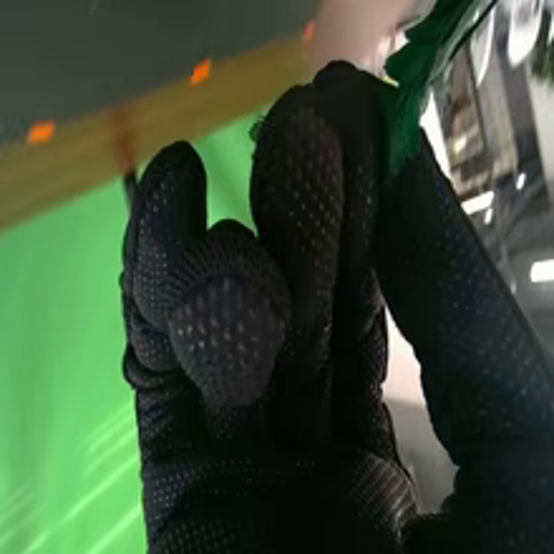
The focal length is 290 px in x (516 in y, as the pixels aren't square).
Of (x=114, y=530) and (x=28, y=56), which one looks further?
(x=114, y=530)

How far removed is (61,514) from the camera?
974mm

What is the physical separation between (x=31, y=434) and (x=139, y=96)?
3.452 ft

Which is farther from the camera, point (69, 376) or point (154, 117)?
point (69, 376)

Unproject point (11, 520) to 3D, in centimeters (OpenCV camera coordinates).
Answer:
(-87.5, 45.0, 93.6)

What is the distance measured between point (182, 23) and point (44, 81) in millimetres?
110

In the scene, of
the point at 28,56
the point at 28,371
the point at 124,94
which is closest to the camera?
the point at 28,56

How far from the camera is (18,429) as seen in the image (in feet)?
3.129

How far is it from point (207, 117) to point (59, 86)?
0.626ft

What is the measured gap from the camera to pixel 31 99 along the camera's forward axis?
221 millimetres

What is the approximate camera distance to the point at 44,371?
98.0 centimetres

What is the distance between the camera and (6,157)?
0.812 feet

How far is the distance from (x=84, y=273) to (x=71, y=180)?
842 mm

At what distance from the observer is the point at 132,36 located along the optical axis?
232 mm

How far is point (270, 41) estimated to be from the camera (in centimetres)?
34.2

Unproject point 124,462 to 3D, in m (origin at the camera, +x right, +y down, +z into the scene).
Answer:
(-0.565, 0.386, 1.049)

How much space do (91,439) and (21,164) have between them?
948 mm

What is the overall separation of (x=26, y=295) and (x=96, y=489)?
0.450 m

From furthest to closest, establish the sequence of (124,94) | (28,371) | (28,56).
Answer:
1. (28,371)
2. (124,94)
3. (28,56)

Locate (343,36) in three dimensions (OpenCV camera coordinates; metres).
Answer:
(0.104, -0.212, 0.442)

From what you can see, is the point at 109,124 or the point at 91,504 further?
the point at 91,504

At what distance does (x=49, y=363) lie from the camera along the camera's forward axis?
0.985 meters

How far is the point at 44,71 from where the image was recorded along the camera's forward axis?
210 millimetres
